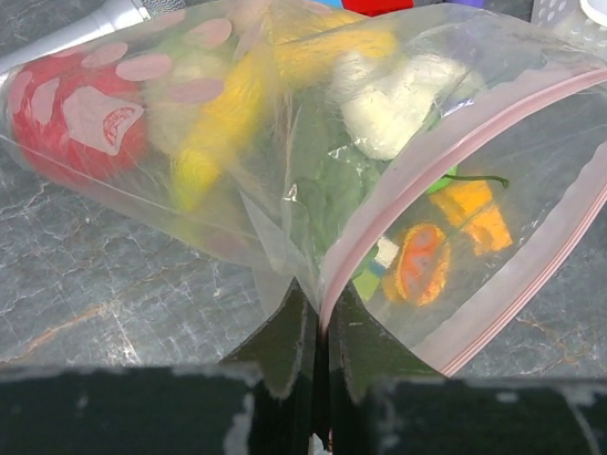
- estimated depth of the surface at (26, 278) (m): 0.34
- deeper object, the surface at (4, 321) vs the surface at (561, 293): surface at (561, 293)
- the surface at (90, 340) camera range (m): 0.34
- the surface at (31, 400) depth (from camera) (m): 0.03
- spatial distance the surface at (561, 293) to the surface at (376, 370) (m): 0.41
